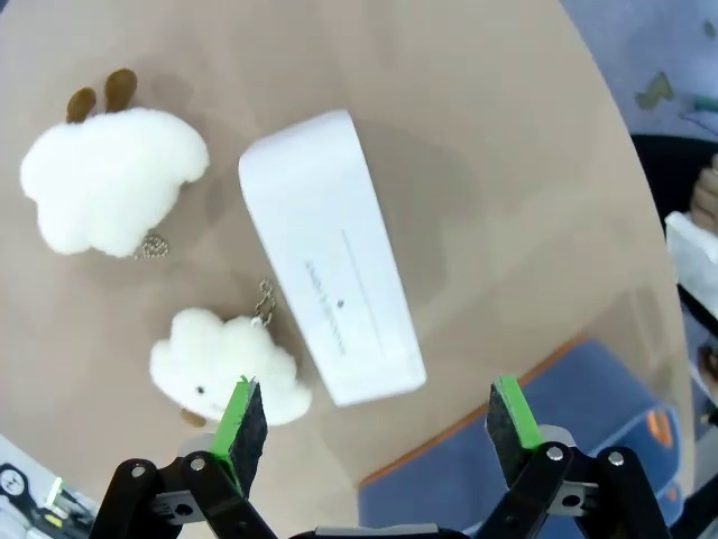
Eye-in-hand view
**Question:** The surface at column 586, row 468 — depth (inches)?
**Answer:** Roughly 3.4in.

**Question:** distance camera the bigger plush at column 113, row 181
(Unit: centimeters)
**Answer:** Estimated at 16.4cm.

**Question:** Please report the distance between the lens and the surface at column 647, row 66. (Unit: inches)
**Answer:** Around 37.8in.

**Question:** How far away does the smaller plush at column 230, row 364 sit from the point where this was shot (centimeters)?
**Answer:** I'd say 21.9cm.

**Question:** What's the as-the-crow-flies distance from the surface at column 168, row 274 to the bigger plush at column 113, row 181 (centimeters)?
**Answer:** 7.6cm or so.

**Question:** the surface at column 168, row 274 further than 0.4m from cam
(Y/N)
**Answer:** N

